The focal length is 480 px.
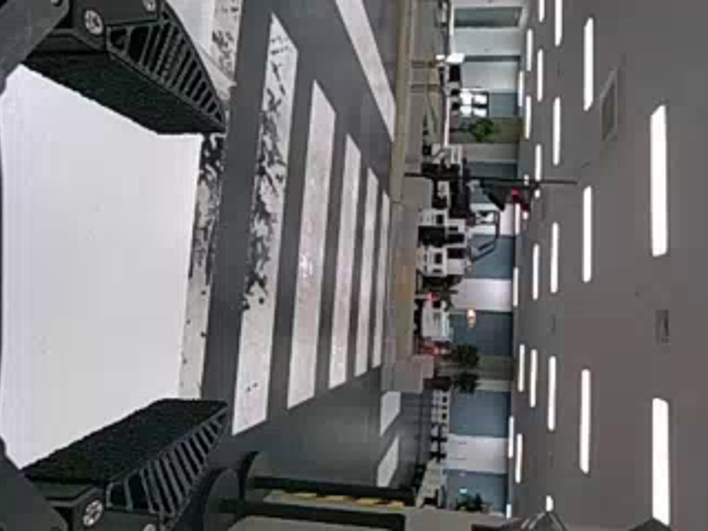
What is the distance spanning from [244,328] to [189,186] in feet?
6.315

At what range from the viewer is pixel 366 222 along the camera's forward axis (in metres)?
5.196

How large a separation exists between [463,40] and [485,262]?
5.939 metres

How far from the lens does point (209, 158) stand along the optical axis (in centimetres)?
213.0

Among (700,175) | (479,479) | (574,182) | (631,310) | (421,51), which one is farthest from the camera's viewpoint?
(479,479)

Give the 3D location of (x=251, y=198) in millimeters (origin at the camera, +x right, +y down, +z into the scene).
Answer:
(-519, -348, 2532)

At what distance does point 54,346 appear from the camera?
1.549 feet

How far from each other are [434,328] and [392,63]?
4912mm

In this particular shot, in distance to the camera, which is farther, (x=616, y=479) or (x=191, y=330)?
(x=616, y=479)

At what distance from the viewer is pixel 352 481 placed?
16.738 feet

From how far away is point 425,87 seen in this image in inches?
272.04

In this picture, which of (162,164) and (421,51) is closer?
(162,164)

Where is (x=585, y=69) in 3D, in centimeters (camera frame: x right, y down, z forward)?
(330.0, -280.4, 651.1)

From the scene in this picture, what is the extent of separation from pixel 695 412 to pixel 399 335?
4.361 meters

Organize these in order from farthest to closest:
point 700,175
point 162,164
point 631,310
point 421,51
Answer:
point 421,51, point 631,310, point 700,175, point 162,164

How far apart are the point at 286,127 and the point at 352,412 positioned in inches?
122.29

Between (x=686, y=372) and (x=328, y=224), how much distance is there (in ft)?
9.394

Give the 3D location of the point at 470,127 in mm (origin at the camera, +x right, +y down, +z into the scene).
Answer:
(3128, -3714, 12602)

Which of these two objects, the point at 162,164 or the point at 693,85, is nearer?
the point at 162,164

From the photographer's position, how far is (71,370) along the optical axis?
1.619 ft

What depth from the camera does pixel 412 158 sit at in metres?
7.132

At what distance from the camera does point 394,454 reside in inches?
312.65

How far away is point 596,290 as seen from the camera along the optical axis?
5.640m
